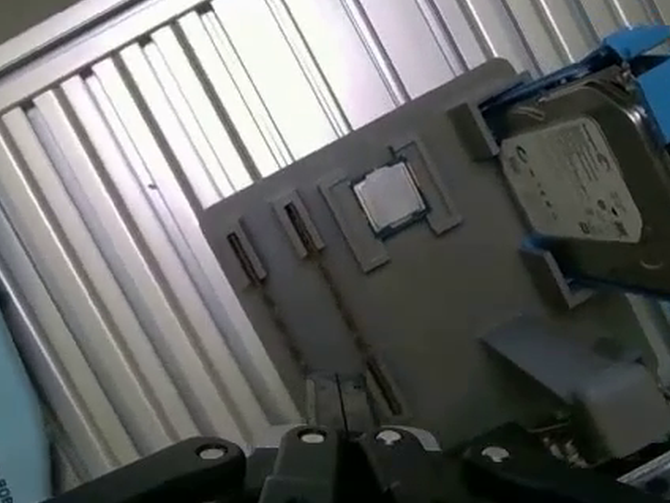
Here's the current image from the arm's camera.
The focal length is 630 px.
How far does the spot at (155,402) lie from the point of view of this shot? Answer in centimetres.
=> It's 37.7 centimetres away.
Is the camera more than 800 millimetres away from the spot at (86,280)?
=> nope
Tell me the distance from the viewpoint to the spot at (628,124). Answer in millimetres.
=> It's 235 millimetres away.
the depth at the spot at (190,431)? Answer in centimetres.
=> Roughly 37.9 centimetres from the viewpoint.
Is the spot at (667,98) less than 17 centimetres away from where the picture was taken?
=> nope
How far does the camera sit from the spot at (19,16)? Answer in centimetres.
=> Somewhere near 108.8 centimetres.
